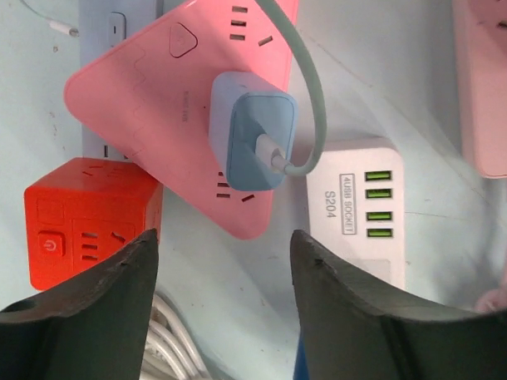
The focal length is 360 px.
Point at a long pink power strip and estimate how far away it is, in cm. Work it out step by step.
Position in the image: (138, 93)
Edges: (151, 175), (268, 19)
Apparent span = √((268 − 151)² + (175 − 19)²) = 195 px
True span ≈ 10.0 cm
Distance from the camera = focal length × true span / apparent span = 360 × 10.0 / 195 = 18.5 cm
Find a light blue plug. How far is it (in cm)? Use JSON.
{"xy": [253, 108], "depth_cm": 13.7}
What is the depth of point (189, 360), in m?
0.27
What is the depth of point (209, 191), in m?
0.20
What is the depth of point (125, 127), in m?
0.19
